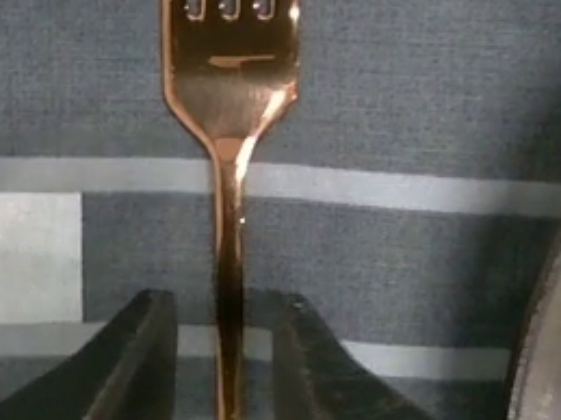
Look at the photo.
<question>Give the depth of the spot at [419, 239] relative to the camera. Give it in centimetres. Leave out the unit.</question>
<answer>15.0</answer>
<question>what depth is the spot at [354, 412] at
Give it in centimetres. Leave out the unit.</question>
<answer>9.0</answer>
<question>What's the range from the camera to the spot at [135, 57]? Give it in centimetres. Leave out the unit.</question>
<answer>14.4</answer>
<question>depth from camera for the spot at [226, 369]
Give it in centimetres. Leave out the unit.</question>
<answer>15.5</answer>
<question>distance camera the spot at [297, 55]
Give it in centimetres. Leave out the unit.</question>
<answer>14.4</answer>
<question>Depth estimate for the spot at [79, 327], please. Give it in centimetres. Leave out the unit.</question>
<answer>15.3</answer>
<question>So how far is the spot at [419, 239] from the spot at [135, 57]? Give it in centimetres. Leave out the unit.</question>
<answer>5.8</answer>
